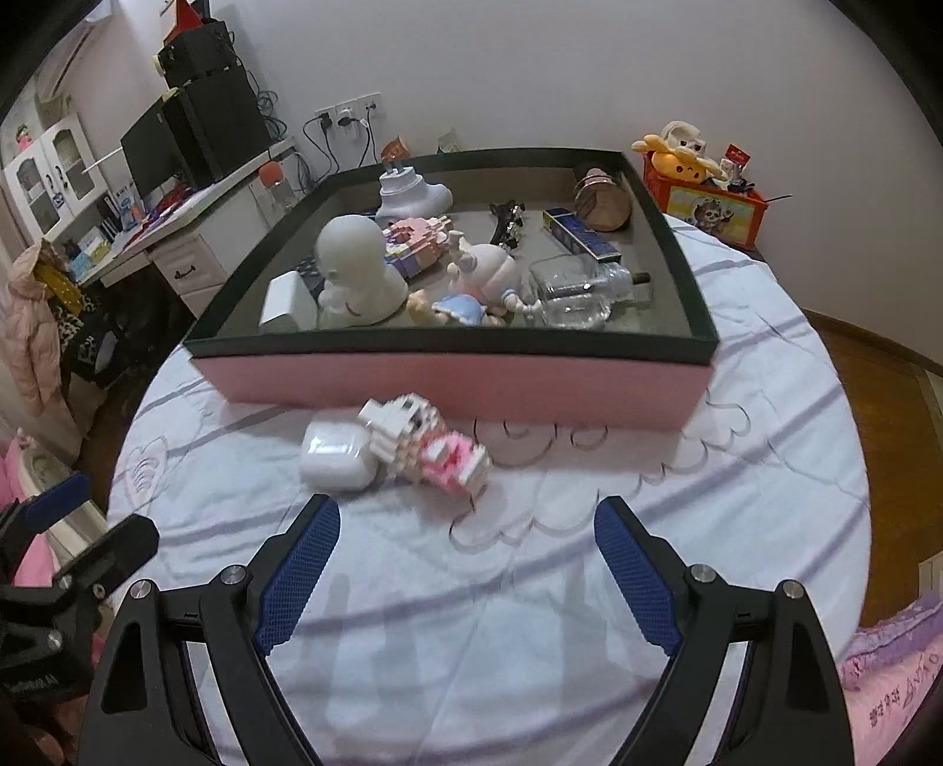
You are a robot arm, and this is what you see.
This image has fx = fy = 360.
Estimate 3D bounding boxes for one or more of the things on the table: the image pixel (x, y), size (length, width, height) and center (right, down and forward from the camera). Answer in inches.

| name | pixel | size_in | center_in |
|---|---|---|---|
| pink white block figurine | [408, 434] | [2.1, 1.0, 1.4] | [-0.7, 1.1, 5.8] |

